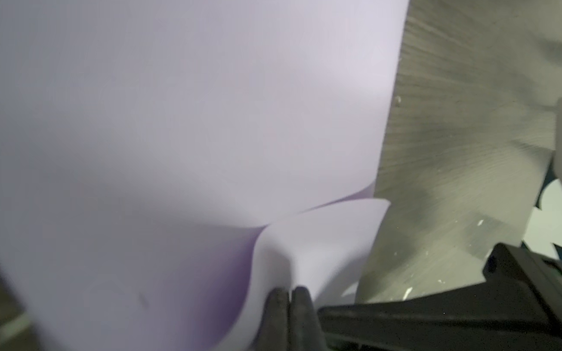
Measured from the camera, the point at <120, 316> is 7 cm away.
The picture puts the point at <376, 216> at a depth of 13 cm.
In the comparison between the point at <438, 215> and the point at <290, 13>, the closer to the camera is the point at <290, 13>.
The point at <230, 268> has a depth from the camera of 8 cm.
